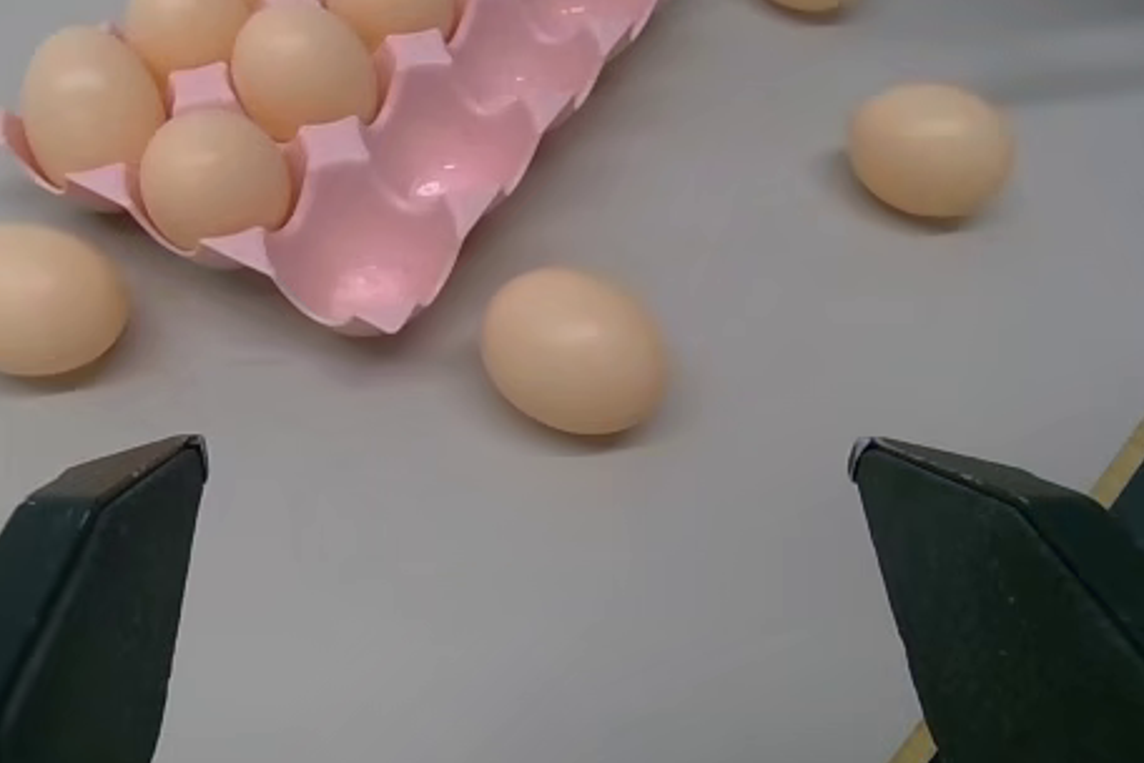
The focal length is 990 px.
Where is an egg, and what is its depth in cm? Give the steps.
Position in the image: (26, 302)
Endpoints: (26, 227), (26, 375)
Size in pixels = 375 − 227 = 148 px
True size ≈ 3.5 cm
Depth = focal length × true size ÷ size in pixels = 990 × 3.5 ÷ 148 = 23.4 cm
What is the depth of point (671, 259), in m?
0.283
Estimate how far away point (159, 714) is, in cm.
8.7
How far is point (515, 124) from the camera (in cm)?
27.4
